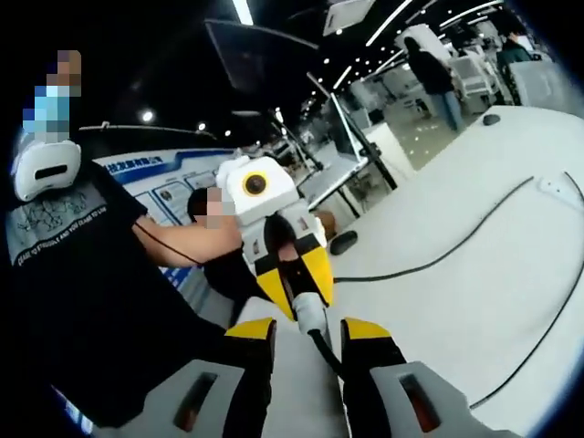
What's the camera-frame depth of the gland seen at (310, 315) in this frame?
122 mm

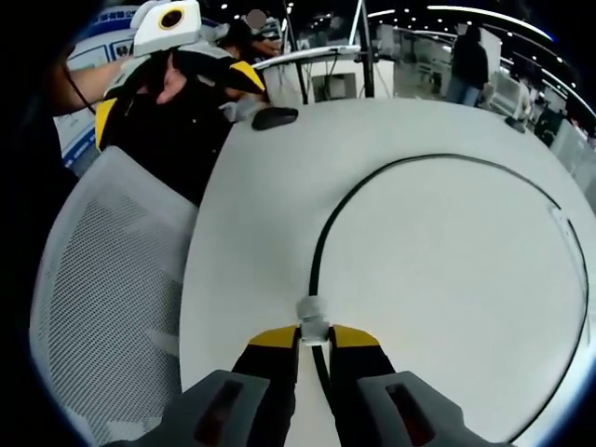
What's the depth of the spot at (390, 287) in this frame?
147 mm

